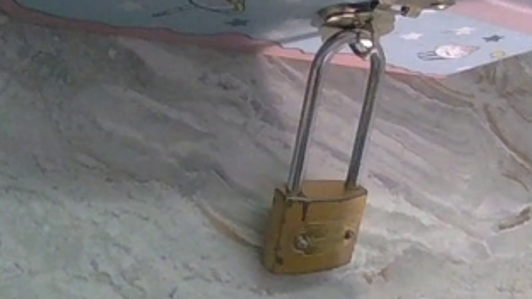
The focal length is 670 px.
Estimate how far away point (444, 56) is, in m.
0.223
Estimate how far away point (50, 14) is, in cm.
16.3
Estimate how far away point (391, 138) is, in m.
0.241
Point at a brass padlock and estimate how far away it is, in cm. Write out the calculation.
Location: (316, 214)
Endpoints: (303, 272), (358, 25)
Apparent size = √((358 - 303)² + (272 - 25)²) = 253 px
Actual size ≈ 7.3 cm
Depth = focal length · actual size / apparent size = 670 · 7.3 / 253 = 19.3 cm
